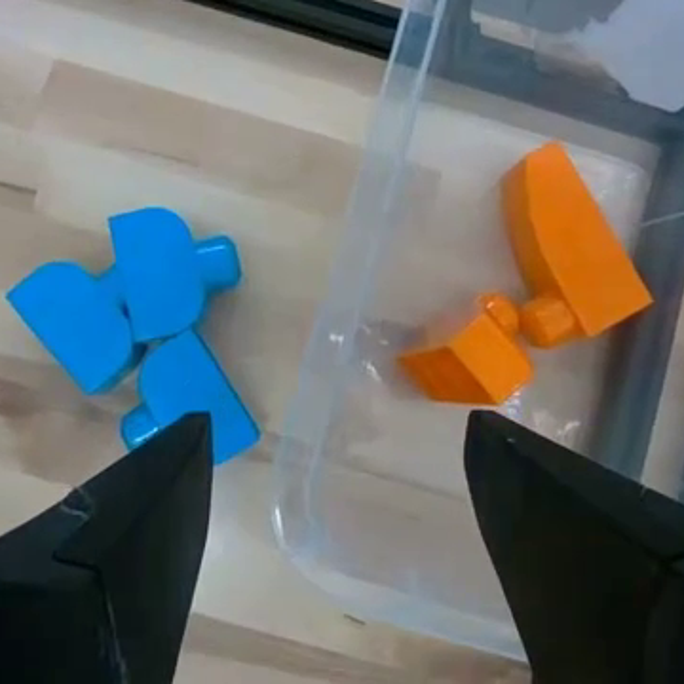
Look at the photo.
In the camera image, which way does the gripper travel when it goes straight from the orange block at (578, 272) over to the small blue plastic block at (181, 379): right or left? left
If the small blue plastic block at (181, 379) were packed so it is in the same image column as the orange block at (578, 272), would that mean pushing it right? yes
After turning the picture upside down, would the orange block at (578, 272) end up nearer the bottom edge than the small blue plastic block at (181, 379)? yes
